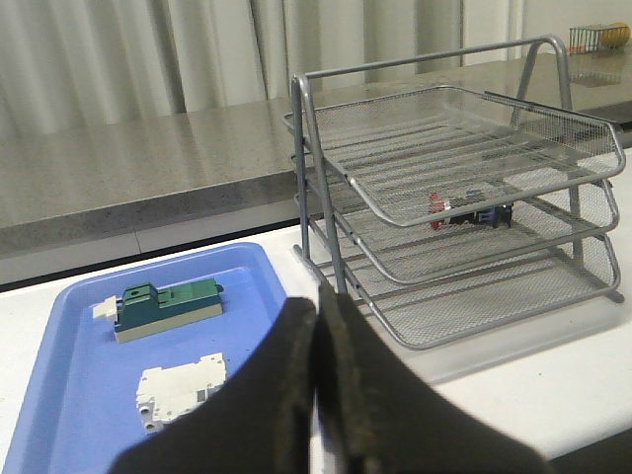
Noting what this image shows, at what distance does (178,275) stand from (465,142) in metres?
0.407

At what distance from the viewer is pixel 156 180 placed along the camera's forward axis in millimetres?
787

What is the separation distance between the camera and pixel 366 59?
5.096 feet

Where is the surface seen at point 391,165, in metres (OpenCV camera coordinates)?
(0.084, -0.056, 0.545)

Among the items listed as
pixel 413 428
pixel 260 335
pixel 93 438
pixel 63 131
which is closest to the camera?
pixel 413 428

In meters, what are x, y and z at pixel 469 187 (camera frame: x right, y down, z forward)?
(0.145, -0.027, 0.461)

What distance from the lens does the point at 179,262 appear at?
65.0cm

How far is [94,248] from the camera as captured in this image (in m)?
0.712

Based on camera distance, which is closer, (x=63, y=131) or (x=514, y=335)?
(x=514, y=335)

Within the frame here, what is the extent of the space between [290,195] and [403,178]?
0.990ft

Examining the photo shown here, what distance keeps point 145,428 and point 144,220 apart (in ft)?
1.178

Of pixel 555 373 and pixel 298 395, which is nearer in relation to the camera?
pixel 298 395

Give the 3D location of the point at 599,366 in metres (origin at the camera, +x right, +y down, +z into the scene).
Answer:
(0.249, 0.134, 0.430)

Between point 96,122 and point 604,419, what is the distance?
1.368 m

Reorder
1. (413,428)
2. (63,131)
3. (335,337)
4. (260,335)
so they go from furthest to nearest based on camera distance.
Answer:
(63,131), (260,335), (335,337), (413,428)

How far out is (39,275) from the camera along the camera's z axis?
0.706 meters

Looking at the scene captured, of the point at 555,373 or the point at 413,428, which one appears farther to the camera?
the point at 555,373

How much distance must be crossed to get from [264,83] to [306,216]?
3.148 feet

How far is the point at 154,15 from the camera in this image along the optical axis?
1.322 meters

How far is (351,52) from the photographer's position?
153.6 centimetres

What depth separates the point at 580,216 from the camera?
0.554 metres

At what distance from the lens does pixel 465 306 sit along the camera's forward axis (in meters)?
0.521

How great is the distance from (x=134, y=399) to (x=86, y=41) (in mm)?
1112
